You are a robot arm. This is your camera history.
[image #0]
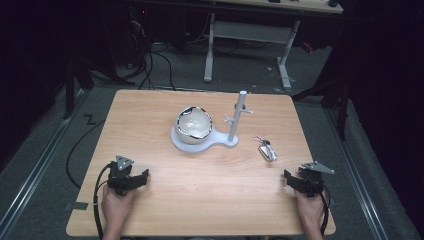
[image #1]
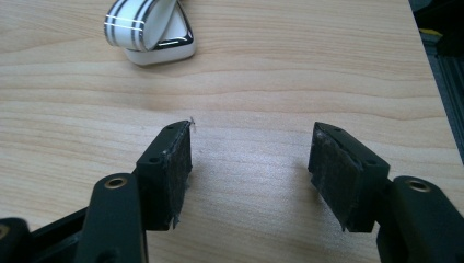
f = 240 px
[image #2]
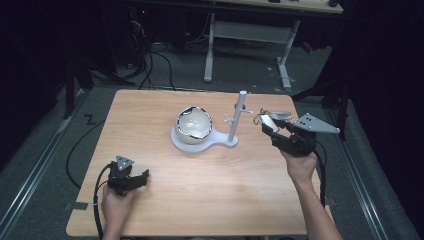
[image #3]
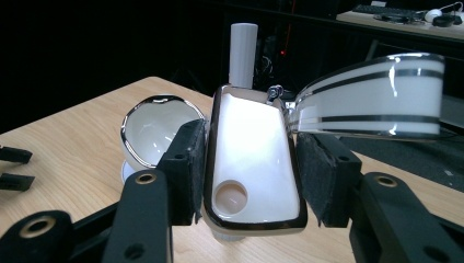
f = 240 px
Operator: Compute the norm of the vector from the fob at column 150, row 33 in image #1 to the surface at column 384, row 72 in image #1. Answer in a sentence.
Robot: Measured in 3D, the distance from the fob at column 150, row 33 in image #1 to the surface at column 384, row 72 in image #1 is 13.5 cm.
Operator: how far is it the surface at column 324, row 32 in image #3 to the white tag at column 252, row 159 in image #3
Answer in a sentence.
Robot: The straight-line distance between the surface at column 324, row 32 in image #3 and the white tag at column 252, row 159 in image #3 is 153.0 cm.
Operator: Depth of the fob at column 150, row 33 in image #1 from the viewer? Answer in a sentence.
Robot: From where the picture was taken, the fob at column 150, row 33 in image #1 is about 11.5 cm away.
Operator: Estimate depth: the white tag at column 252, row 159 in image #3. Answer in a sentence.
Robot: The white tag at column 252, row 159 in image #3 appears at a camera distance of 9.5 cm.
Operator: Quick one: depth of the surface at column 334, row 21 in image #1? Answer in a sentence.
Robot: The distance from the camera to the surface at column 334, row 21 in image #1 is 16.7 cm.
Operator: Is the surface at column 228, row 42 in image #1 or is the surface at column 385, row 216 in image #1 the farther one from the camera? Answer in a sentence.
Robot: Seen from the camera, of the surface at column 228, row 42 in image #1 and the surface at column 385, row 216 in image #1 the further one is the surface at column 228, row 42 in image #1.
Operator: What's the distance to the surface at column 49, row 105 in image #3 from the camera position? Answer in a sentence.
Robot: The camera is separated from the surface at column 49, row 105 in image #3 by 100.0 cm.
